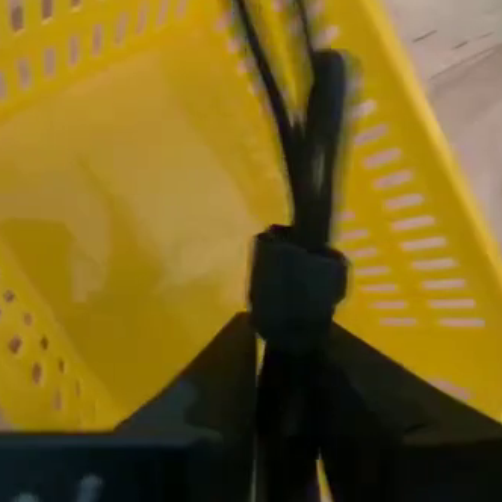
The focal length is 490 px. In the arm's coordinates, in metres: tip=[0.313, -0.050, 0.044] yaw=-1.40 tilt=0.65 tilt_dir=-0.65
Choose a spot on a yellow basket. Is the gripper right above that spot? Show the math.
Yellow basket: at (23, 173)
Where the gripper would land: (197, 325)
Offset right in the picture ≈ -0.052 m
Offset up in the picture ≈ 0.042 m
Picture right, in the arm's axes = (cos(yaw), sin(yaw)) = (cos(-1.40), sin(-1.40)) = (0.170, -0.985)
Picture up, in the arm's axes = (-sin(yaw), cos(yaw)) = (0.985, 0.170)
Move = offset right * picture right + offset up * picture up = -0.052 * (0.170, -0.985) + 0.042 * (0.985, 0.170) = (0.033, 0.058) m
Goal = tip + move = (0.313, -0.050) + (0.033, 0.058) = (0.346, 0.008) m
Distance to move = sqrt(0.033^2 + 0.058^2) = 0.067 m
Lined up (within 0.02 m)? 0.067 >= 0.02, so no
